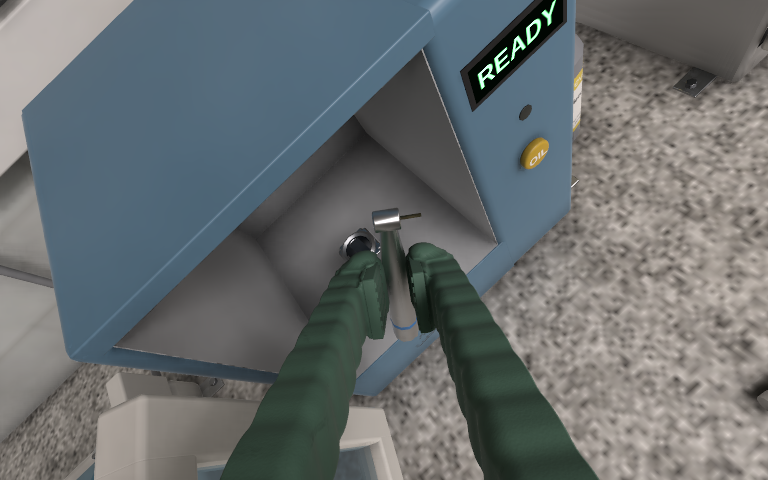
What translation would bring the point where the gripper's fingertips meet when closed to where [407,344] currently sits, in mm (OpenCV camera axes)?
(14, 71, 133)

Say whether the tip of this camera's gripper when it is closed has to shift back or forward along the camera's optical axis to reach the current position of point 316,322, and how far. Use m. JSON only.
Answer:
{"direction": "back", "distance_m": 0.070}

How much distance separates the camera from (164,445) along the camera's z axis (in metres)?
0.139

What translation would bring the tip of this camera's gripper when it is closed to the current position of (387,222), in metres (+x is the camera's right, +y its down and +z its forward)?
(-0.006, -0.034, -0.032)

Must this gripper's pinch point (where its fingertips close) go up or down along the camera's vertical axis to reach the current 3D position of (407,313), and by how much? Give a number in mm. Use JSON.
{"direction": "down", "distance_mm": 22}

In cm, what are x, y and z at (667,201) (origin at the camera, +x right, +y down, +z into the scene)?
(26.4, -3.6, 37.2)

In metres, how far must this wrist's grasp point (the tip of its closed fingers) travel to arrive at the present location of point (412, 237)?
0.152

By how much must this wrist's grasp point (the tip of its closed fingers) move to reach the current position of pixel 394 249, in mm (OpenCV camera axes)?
(-2, -20, -18)

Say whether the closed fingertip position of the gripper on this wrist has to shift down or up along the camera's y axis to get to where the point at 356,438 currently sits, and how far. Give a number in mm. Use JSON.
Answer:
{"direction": "down", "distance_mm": 106}

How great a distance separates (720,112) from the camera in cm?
38.4

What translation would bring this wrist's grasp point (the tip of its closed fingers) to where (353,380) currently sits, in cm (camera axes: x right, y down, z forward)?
(-2.0, 2.9, -7.8)

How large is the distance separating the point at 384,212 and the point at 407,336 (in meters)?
0.109

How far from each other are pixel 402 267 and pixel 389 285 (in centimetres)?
1.7

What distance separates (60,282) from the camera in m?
0.177

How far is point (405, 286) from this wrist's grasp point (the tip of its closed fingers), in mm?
7

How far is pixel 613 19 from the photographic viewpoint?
17.30 inches

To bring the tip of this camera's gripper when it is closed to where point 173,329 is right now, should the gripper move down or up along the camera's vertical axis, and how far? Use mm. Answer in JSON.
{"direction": "down", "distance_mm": 21}

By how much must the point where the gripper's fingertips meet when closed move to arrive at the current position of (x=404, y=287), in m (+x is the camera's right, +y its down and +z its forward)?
(0.004, 0.003, 0.005)

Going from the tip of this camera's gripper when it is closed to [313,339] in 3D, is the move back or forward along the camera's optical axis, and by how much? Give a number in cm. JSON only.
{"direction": "back", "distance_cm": 8.6}
